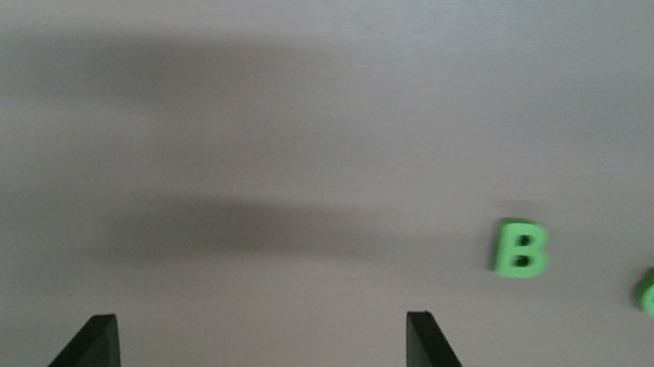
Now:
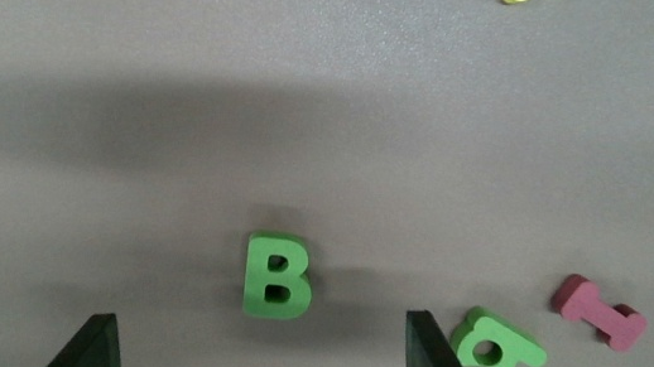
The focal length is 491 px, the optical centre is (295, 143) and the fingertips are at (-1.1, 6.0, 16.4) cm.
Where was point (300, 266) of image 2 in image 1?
[540, 241]
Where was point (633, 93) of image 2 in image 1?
out of view
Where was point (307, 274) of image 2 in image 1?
[545, 245]
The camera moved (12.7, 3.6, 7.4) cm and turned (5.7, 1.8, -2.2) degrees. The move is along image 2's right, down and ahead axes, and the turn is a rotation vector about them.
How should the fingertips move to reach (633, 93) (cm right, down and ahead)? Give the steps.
In image 1: out of view, so can't triangulate
Estimated depth ≈ 17.8 cm
Right of the camera = (x - centre x) · depth / focal length = (633 - 295) · 17.8 / 491 = 12.3 cm
Down from the camera = (y - centre y) · depth / focal length = (93 - 143) · 17.8 / 491 = -1.8 cm
Offset = (right, down, depth) - fingertips = (12.3, -1.8, 17.8) - (-1.1, 6.0, 16.4) = (13.4, -7.8, 1.4) cm
Would closing now pinch that exact spot? no
